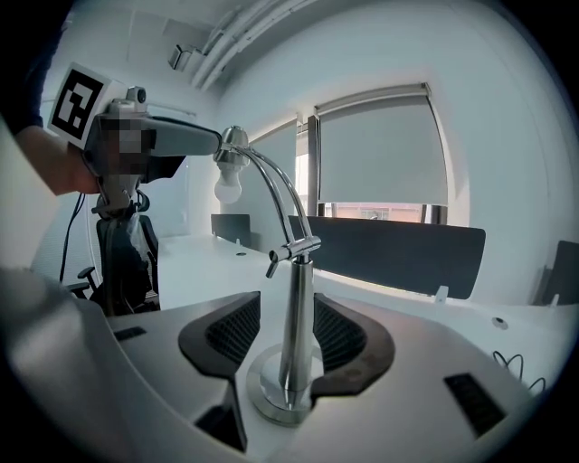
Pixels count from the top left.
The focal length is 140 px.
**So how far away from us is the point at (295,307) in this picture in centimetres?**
13.0

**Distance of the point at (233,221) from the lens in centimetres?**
106.3

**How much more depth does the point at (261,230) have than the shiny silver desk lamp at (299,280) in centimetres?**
99.0

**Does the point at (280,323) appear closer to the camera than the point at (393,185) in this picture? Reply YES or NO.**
YES.

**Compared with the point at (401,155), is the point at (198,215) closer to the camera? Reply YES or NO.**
NO.

